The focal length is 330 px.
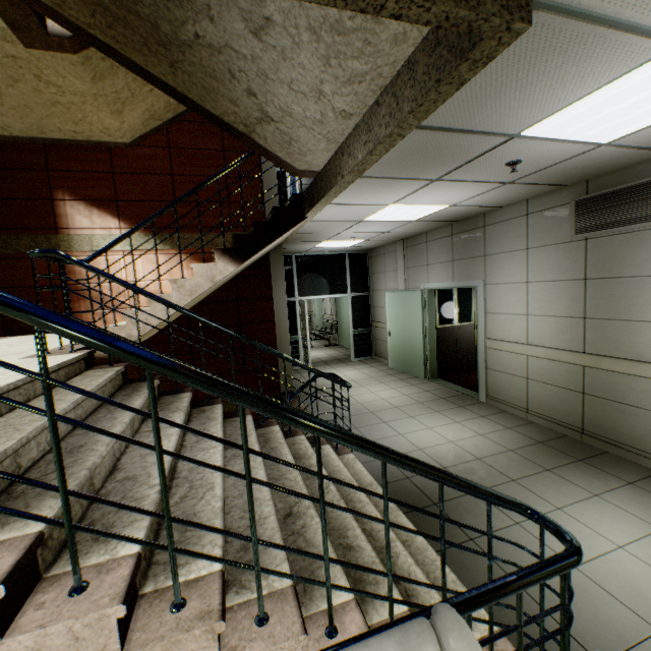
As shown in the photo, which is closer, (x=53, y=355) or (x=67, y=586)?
(x=67, y=586)

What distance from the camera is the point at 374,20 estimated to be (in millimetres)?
1669

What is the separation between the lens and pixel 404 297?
25.7ft

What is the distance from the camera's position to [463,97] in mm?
1977

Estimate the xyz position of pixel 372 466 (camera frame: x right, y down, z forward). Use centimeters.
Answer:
(58, 173, 400)

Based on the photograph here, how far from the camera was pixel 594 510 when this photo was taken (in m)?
3.01

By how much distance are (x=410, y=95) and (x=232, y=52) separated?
1374 millimetres

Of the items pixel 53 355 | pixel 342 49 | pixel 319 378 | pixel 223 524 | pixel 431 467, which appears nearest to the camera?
pixel 431 467

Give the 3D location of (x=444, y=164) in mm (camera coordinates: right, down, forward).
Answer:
(1118, -1522, 3072)

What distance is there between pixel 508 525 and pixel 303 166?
13.0ft

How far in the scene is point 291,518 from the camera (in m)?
2.15

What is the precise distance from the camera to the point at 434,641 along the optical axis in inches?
39.7

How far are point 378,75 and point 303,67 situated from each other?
516 millimetres

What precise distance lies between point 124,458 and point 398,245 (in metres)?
7.36

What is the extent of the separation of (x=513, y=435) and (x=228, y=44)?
209 inches

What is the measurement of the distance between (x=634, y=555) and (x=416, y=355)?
5242 mm

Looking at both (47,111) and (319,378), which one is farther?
(319,378)

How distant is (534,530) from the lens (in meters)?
2.82

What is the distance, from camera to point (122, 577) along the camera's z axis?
115cm

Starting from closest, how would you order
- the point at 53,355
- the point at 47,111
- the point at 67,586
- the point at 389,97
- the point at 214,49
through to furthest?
1. the point at 67,586
2. the point at 389,97
3. the point at 214,49
4. the point at 53,355
5. the point at 47,111

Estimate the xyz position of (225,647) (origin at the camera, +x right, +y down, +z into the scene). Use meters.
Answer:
(-0.38, 1.21, 1.22)

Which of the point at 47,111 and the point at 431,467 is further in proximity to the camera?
the point at 47,111

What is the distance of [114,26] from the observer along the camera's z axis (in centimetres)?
266
